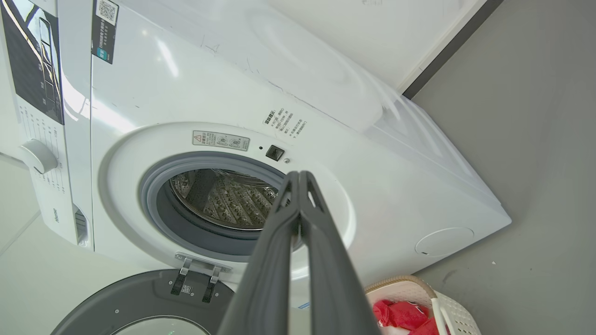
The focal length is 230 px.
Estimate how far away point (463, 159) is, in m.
0.573
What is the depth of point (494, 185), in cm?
50.2
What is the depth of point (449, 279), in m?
0.505
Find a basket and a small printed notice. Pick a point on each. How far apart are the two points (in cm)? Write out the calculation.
Basket: at (404, 287), depth ≈ 46.0 cm
Small printed notice: at (210, 138), depth ≈ 33.8 cm
Offset across the image ≈ 45.3 cm
Depth offset = 46.0 − 33.8 = 12.2 cm
Total distance = √(offset across the image² + depth offset²) = √(45.3² + 12.2²) = 46.9 cm
